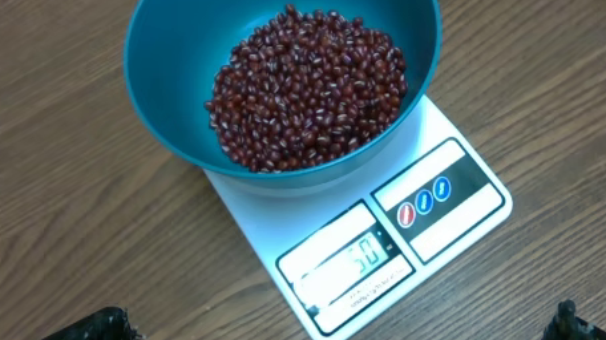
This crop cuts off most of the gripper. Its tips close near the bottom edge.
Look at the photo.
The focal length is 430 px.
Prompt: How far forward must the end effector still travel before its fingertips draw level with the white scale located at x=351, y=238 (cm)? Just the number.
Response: 15.4

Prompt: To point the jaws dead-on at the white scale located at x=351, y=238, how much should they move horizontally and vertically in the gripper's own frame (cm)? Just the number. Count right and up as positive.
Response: 0.6, -7.8

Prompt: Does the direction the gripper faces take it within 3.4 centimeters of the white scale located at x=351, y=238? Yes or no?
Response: No

